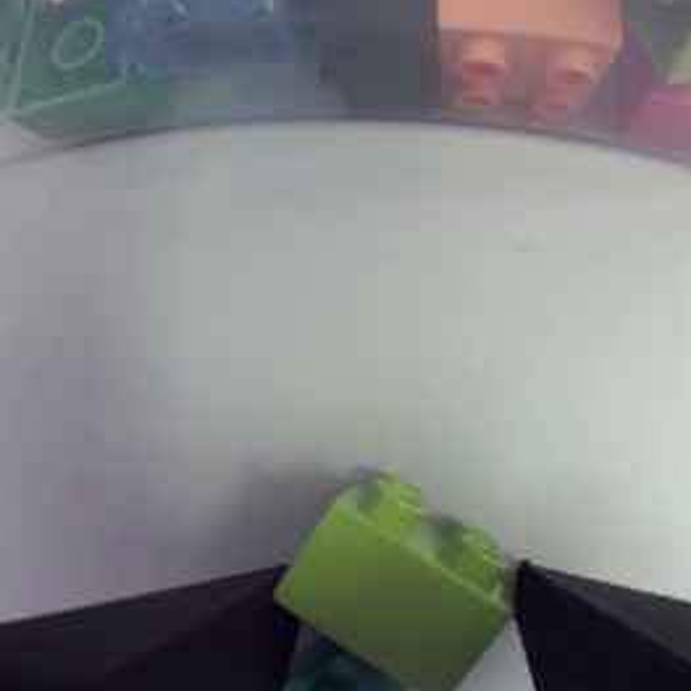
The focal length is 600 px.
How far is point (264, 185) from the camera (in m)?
0.117
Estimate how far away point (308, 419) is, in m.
0.117
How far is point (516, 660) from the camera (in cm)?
11.5
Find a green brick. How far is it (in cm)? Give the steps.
Location: (392, 581)
Endpoints: (317, 525), (489, 641)
Apparent size = √((489 - 317)² + (641 - 525)²) = 207 px
Actual size ≈ 3.9 cm
Distance = focal length × actual size / apparent size = 600 × 3.9 / 207 = 11.3 cm
